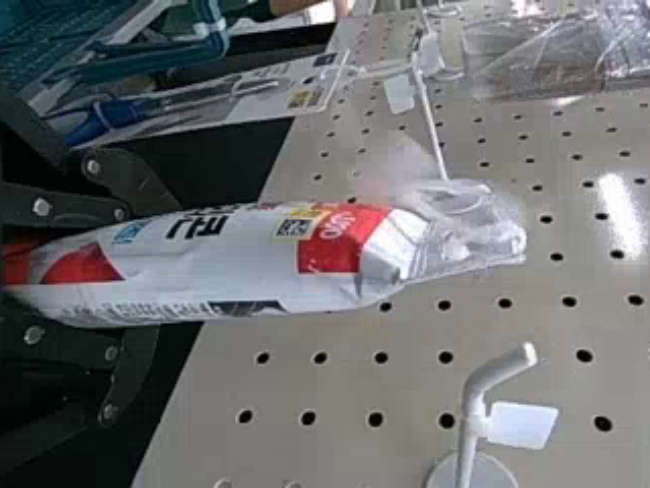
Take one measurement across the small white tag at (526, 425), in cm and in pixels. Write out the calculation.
Actual size ≈ 1.4 cm
Edges: (488, 421), (550, 429)
Size in pixels = √((550 − 488)² + (429 − 421)²) = 63 px
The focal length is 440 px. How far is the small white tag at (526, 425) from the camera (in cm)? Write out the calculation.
Depth = focal length × actual size ÷ size in pixels = 440 × 1.4 ÷ 63 = 9.8 cm
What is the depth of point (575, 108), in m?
0.322
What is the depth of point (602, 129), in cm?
29.8
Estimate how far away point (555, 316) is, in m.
0.201
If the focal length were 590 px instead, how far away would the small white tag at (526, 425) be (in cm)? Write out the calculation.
Depth = focal length × actual size ÷ size in pixels = 590 × 1.4 ÷ 63 = 13.1 cm
